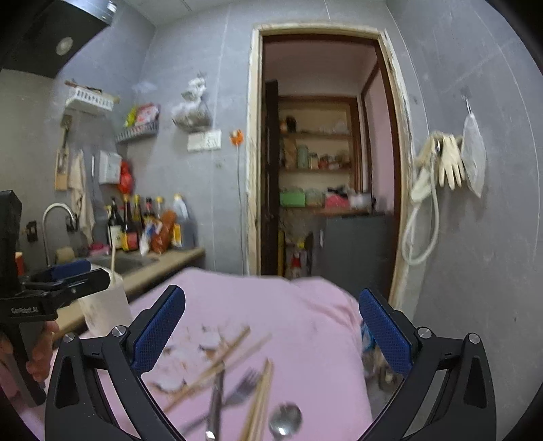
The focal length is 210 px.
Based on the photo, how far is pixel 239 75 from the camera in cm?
81.1

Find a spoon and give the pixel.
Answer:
(285, 419)

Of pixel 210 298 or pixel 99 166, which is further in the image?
pixel 99 166

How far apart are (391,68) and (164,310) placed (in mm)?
1238

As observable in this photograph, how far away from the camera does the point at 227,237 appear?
92.8 cm

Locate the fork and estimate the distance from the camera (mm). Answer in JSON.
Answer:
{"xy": [244, 387], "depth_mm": 216}

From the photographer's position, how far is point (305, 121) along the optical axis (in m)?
2.039

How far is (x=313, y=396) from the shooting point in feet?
0.635

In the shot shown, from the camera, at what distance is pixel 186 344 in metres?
0.293

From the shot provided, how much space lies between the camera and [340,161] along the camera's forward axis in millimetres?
2017

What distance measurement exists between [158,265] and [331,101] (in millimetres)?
2138

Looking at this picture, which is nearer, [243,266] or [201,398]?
[201,398]

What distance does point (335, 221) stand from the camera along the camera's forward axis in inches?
46.73

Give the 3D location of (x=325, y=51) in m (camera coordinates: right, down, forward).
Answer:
(0.504, -1.582, 1.337)

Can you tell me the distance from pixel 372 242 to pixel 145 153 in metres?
1.413

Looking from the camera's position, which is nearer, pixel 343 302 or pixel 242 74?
pixel 343 302

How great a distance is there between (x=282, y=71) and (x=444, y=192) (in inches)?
79.41

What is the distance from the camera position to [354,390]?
7.51 inches

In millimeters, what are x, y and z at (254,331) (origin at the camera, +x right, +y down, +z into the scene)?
(-28, 192, 350)
